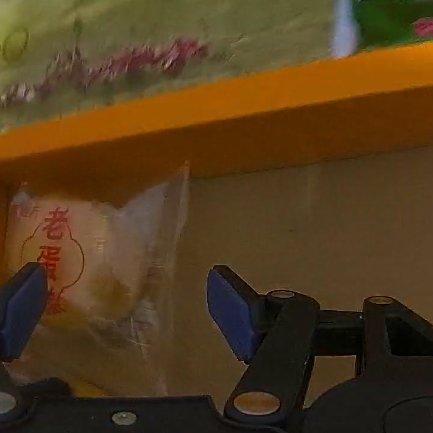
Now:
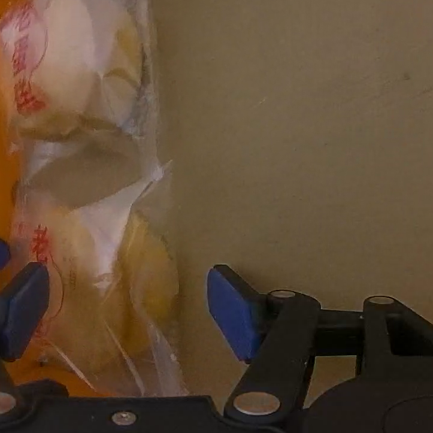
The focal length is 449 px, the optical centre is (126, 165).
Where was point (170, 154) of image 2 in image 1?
[143, 357]
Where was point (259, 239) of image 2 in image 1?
hidden
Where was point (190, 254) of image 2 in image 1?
out of view
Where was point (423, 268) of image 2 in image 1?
out of view
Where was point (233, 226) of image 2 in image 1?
hidden
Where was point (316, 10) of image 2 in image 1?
[280, 273]
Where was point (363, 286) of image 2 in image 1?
out of view
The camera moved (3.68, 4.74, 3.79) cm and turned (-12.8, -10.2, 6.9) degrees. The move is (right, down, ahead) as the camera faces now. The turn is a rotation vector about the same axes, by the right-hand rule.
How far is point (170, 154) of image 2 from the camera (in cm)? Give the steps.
In image 1: (143, 357)
Lens distortion: too large to triangulate
Estimated depth ≈ 18.0 cm
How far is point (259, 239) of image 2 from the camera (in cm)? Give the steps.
In image 1: hidden, so can't triangulate
Estimated depth ≈ 15.2 cm
